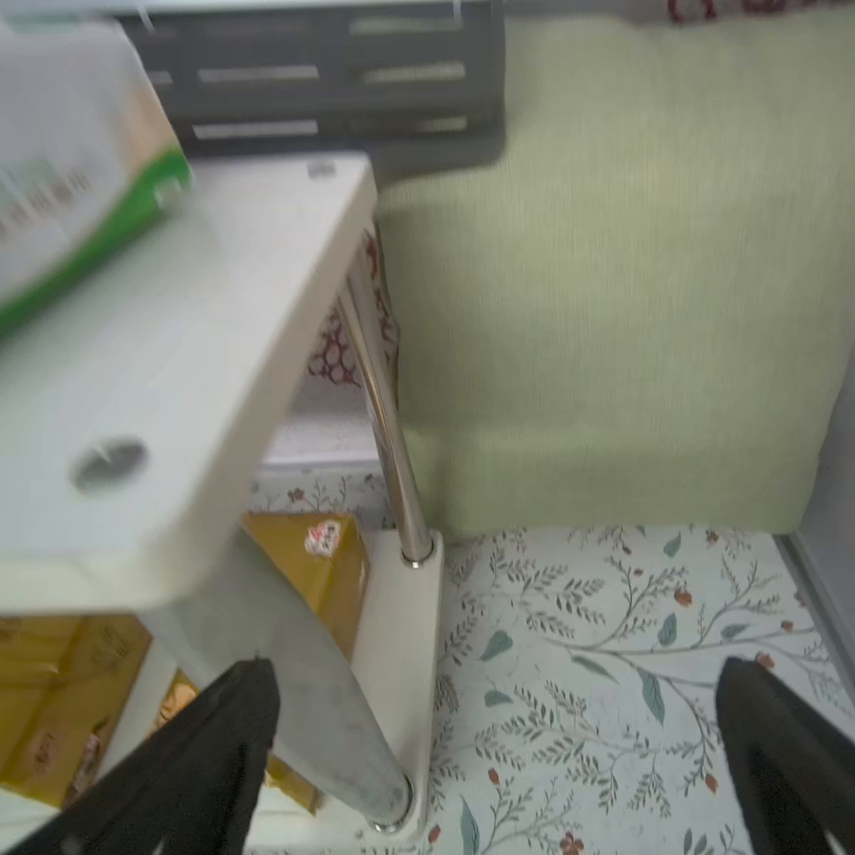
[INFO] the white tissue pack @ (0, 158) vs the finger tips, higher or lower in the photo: higher
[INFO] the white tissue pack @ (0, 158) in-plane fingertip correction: left by 12.6 cm; up by 8.9 cm
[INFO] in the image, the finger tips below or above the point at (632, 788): above
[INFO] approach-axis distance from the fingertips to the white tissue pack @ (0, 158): 7.1 cm
